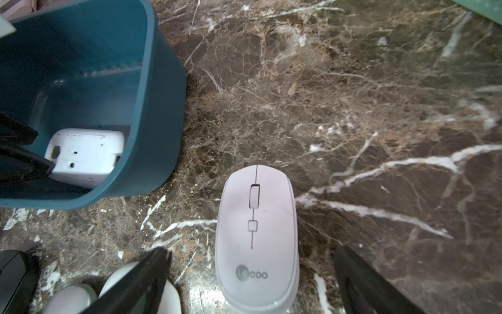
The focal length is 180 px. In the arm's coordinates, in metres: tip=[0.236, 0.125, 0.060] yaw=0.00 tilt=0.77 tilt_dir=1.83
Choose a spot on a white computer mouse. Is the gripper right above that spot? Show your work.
White computer mouse: pixel (257, 229)
Spot straight below the gripper: (257, 250)
Gap right in the picture ≈ -0.001 m
Gap up in the picture ≈ 0.012 m
Picture right, in the arm's axes = (cos(yaw), sin(yaw)) = (cos(0.00), sin(0.00)) = (1.000, 0.000)
Picture up, in the arm's axes = (-sin(yaw), cos(yaw)) = (0.000, 1.000)
Move = gap right · picture right + gap up · picture up = -0.001 · (1.000, 0.000) + 0.012 · (0.000, 1.000) = (-0.001, 0.012) m
New position = tip + move = (0.236, 0.125) + (-0.001, 0.012) = (0.235, 0.137) m
Distance to move = √((-0.001)² + 0.012²) = 0.012 m
Lined up (within 0.02 m)? 0.012 < 0.02, so yes
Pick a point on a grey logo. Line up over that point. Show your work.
Grey logo: pixel (243, 273)
Spot straight below the gripper: (257, 250)
Gap right in the picture ≈ -0.010 m
Gap up in the picture ≈ -0.013 m
Picture right, in the arm's axes = (cos(yaw), sin(yaw)) = (cos(0.00), sin(0.00)) = (1.000, 0.000)
Picture up, in the arm's axes = (-sin(yaw), cos(yaw)) = (0.000, 1.000)
Move = gap right · picture right + gap up · picture up = -0.010 · (1.000, 0.000) + (-0.013) · (0.000, 1.000) = (-0.010, -0.013) m
New position = tip + move = (0.236, 0.125) + (-0.010, -0.013) = (0.226, 0.112) m
Distance to move = √((-0.010)² + (-0.013)²) = 0.016 m
Lined up before moving (within 0.02 m)? 0.016 < 0.02, so yes
